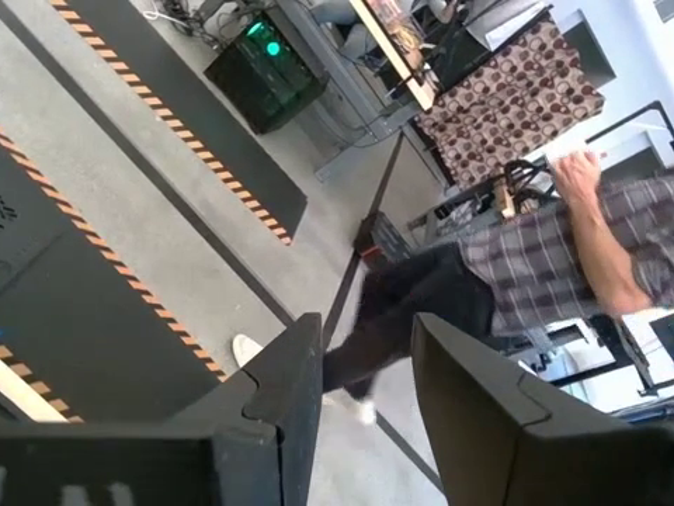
Query: what depth is point (275, 156) at
A rough figure will do.
Result: Roughly 2.9 m from the viewpoint.
Query: what depth is point (103, 163) at
A rough figure will do.
Result: Roughly 1.7 m from the viewpoint.
Query: what depth is point (605, 83) at
A rough figure will do.
Result: Roughly 4.3 m from the viewpoint.
Query: what depth is point (535, 54) at
A rough figure will do.
Result: Roughly 5.1 m from the viewpoint.
Query: what depth is point (183, 94) at
A rough figure will do.
Result: Roughly 2.4 m from the viewpoint.
Query: what depth is point (66, 408) at
A rough figure will do.
Result: Roughly 1.2 m from the viewpoint.
Query: what is distance of point (267, 252) to the camera
A rough figure will do.
Result: Roughly 2.3 m.
Query: Please compute the straight-line distance between point (535, 54) and point (103, 163). A rough figure will do.
Result: Just about 5.0 m.
